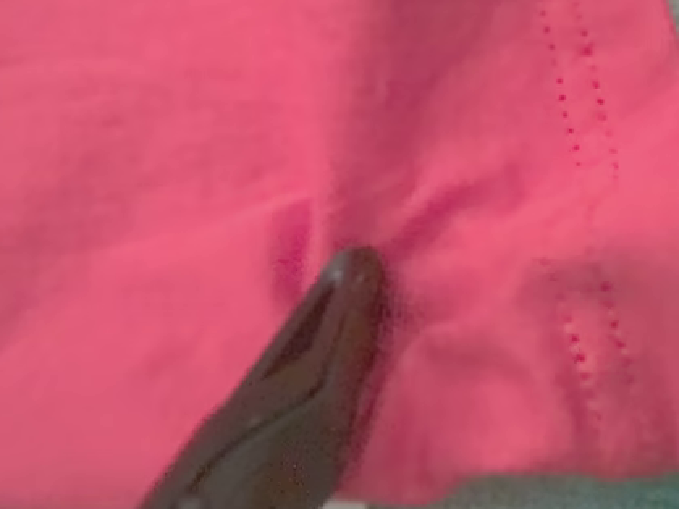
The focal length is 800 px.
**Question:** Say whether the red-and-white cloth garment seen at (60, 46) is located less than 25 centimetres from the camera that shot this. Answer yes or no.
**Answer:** yes

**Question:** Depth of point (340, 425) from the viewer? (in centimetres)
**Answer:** I'd say 9.1 centimetres.

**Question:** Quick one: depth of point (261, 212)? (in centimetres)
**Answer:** I'd estimate 11.2 centimetres.

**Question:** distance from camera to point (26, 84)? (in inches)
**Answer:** 5.2 inches, roughly.

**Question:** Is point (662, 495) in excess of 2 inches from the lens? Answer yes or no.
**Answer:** yes

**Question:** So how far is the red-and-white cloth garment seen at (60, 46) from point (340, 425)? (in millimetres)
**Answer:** Around 77 millimetres.

